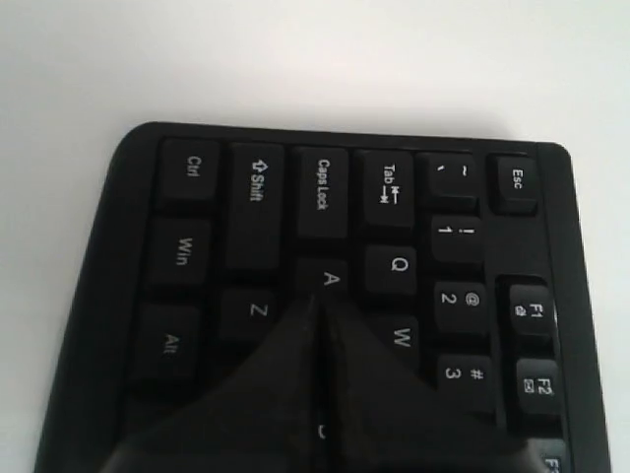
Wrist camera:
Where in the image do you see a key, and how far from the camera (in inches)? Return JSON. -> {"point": [333, 279], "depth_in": 5.1}
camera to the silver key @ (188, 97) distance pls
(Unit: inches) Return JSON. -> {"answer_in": null}
